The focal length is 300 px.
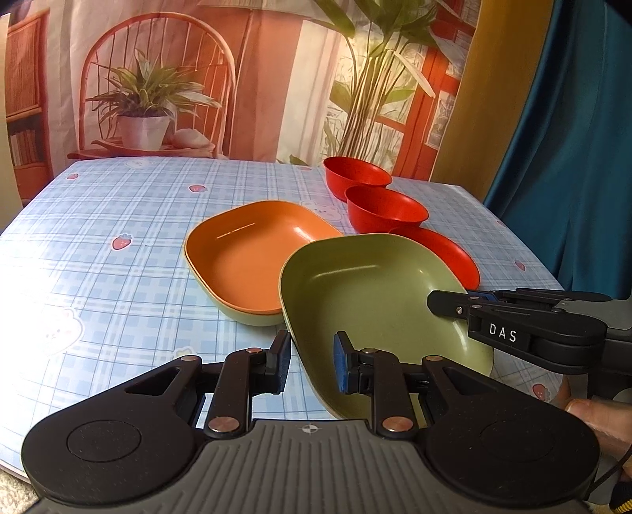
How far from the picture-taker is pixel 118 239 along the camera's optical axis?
0.990 feet

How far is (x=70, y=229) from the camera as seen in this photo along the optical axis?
29.4 cm

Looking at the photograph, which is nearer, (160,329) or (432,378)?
(432,378)

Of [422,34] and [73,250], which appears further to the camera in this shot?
[422,34]

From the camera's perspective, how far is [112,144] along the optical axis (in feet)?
1.892

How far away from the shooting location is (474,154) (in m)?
0.741

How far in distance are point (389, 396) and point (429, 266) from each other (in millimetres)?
176

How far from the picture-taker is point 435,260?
8.75 inches

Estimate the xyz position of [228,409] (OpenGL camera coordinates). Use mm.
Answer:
(-20, -35, -64)

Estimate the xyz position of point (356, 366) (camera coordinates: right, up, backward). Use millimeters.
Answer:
(18, -38, -106)

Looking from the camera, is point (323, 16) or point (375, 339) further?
point (323, 16)

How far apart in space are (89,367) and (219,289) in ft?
0.473

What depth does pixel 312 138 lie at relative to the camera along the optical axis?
64.8 cm

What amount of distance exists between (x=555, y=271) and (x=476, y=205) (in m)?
0.248

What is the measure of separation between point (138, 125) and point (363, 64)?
536 mm

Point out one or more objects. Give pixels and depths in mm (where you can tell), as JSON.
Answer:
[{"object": "blue checked cloth", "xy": [119, 285], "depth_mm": 252}, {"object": "green plate", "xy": [375, 301], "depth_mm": 211}, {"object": "blue curtain", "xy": [573, 158]}, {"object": "orange plate", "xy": [253, 253], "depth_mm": 312}]

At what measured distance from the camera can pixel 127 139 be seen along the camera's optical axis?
1.881 ft

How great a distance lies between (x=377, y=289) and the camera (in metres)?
0.218
